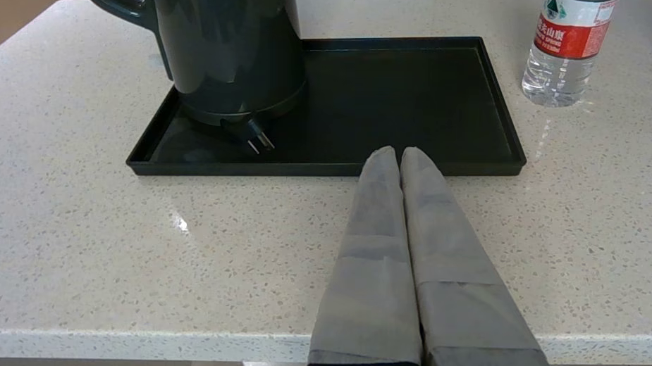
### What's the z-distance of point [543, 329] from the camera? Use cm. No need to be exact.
Roughly 29 cm.

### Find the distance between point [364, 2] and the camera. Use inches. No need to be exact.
Estimated at 27 in.

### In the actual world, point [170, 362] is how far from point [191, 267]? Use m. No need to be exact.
I'd say 0.84 m.

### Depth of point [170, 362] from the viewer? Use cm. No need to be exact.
Approximately 106 cm.

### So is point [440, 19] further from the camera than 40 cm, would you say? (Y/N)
Y

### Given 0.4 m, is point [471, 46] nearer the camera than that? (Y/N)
N

